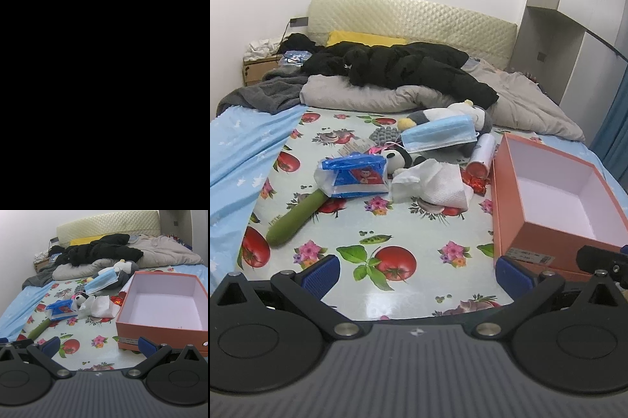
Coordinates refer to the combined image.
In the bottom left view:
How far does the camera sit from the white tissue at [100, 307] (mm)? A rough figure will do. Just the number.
521
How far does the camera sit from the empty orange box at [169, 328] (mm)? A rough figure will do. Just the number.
256
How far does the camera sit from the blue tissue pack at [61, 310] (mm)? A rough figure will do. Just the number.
545
